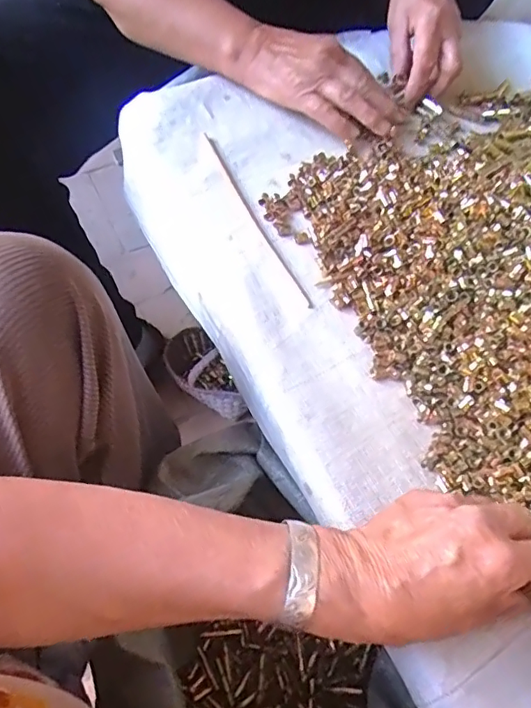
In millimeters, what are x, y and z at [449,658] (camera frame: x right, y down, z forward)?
(109, 181, 314)

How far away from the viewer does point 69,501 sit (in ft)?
0.812

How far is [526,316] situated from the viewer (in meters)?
0.393

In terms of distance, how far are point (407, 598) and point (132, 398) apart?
0.227 metres

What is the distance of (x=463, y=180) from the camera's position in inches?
18.21

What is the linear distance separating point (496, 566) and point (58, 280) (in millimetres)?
289

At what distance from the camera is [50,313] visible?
313mm

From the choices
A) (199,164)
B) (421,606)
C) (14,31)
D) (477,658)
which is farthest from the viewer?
(14,31)

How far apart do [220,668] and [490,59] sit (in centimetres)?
74.6

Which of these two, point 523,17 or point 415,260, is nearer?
point 415,260

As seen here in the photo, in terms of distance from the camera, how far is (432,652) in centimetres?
31.8

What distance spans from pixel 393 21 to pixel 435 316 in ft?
1.174

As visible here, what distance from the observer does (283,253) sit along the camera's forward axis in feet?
1.499

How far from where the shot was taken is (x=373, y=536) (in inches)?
11.52

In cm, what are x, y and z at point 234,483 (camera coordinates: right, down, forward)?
(-2.5, 10.4, 42.2)

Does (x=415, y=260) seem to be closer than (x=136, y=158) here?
Yes

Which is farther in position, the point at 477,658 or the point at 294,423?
the point at 294,423

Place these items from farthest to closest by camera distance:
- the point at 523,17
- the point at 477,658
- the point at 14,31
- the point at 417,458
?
the point at 523,17, the point at 14,31, the point at 417,458, the point at 477,658

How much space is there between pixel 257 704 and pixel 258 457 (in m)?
0.244

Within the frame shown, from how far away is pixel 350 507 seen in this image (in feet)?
1.151

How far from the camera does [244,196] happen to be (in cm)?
48.7

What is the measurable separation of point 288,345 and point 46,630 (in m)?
0.245

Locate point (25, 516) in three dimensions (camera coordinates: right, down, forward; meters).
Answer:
(-0.107, 0.072, 0.235)
